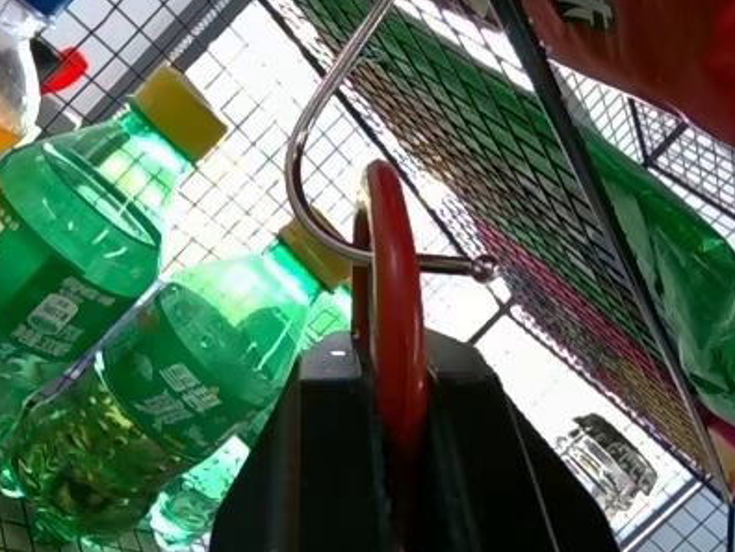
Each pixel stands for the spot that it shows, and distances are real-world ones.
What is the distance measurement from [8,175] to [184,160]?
0.053 meters

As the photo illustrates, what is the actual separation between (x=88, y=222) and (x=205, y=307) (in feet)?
0.182

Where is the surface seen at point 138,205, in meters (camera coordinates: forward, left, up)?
(0.227, 0.072, 0.022)

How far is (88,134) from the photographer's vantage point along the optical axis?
223 millimetres

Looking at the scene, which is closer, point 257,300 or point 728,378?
point 728,378

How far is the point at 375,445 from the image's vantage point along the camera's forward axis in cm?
6.9

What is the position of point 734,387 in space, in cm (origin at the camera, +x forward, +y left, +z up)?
(20.8, -10.0, -3.1)

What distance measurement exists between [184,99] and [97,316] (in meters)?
0.073

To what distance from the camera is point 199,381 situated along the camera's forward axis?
24.9 cm

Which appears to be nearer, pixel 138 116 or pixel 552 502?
pixel 552 502

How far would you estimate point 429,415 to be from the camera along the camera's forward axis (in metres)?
0.075

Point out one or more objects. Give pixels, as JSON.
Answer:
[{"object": "metal hook", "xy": [297, 160]}]

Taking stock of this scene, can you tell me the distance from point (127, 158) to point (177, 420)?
0.302 ft

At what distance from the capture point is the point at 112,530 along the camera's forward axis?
27.4 centimetres

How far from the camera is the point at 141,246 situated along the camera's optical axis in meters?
0.230

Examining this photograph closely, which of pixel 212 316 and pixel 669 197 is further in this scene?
pixel 212 316

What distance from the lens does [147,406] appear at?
0.250m

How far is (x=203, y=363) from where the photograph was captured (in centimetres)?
24.8
